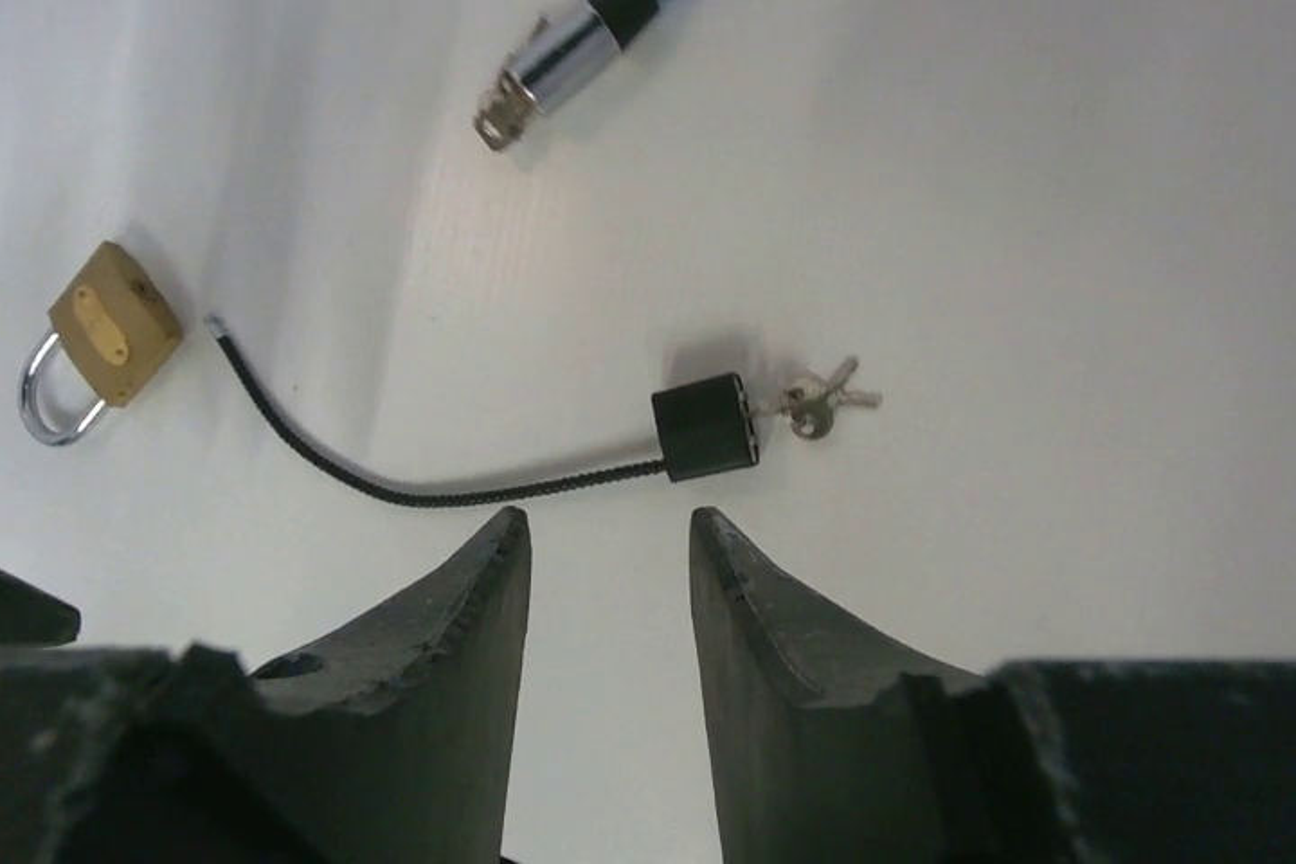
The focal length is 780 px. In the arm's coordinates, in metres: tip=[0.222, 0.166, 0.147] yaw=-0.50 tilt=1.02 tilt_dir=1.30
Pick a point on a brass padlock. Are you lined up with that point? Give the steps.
Brass padlock: at (114, 332)
Going straight down, the gripper lands at: (747, 514)
Error right in the picture ≈ -0.294 m
Error up in the picture ≈ 0.088 m
Picture right, in the arm's axes = (cos(yaw), sin(yaw)) = (cos(-0.50), sin(-0.50)) = (0.878, -0.479)
Picture up, in the arm's axes = (-sin(yaw), cos(yaw)) = (0.479, 0.878)
Move = error right * picture right + error up * picture up = -0.294 * (0.878, -0.479) + 0.088 * (0.479, 0.878) = (-0.216, 0.218) m
New position = tip + move = (0.222, 0.166) + (-0.216, 0.218) = (0.006, 0.384) m
Distance to move = sqrt((-0.216)^2 + 0.218^2) = 0.307 m
Lined up (within 0.02 m)? 0.307 >= 0.02, so no
